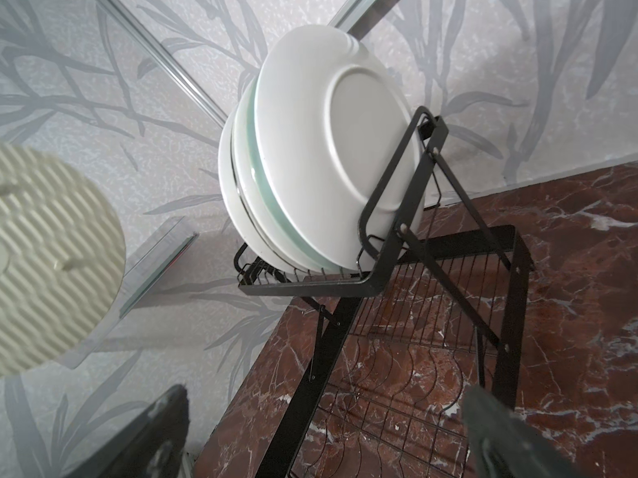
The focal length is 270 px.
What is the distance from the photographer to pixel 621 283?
29.6 centimetres

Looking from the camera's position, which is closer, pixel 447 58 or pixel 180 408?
pixel 180 408

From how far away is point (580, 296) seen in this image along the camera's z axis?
0.31 meters

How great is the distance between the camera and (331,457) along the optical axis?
1.354 feet

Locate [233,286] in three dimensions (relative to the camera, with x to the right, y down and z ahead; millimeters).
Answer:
(-256, 134, 835)

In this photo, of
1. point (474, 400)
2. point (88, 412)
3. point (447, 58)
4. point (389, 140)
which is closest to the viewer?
point (474, 400)

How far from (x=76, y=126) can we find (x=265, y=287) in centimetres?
69.8

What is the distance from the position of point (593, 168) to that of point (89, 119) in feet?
3.38

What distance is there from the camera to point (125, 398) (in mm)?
680

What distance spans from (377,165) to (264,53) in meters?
0.53

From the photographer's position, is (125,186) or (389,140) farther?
(125,186)

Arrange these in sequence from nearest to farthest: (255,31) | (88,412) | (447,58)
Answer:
(447,58), (255,31), (88,412)

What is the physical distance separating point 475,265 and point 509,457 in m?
0.43

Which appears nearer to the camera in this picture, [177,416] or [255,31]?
[177,416]

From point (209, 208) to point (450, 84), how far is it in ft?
2.20

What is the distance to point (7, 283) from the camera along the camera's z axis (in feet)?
0.72

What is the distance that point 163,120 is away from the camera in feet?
2.54

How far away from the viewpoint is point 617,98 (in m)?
0.36

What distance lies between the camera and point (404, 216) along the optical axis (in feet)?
0.74

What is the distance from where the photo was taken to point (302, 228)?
19.4cm

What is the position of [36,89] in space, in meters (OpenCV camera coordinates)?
(-0.647, -0.321, 0.643)

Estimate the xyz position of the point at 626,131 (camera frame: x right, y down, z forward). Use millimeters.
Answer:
(432, -141, 379)

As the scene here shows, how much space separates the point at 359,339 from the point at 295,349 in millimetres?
203
